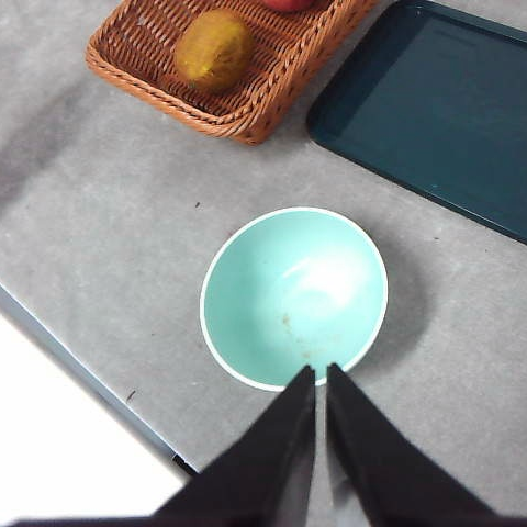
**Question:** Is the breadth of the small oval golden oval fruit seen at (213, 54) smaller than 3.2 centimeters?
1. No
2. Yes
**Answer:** 1. No

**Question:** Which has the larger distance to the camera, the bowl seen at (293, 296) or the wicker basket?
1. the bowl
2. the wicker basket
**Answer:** 2. the wicker basket

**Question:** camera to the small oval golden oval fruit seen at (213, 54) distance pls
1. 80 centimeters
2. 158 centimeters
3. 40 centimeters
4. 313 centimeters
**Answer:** 3. 40 centimeters

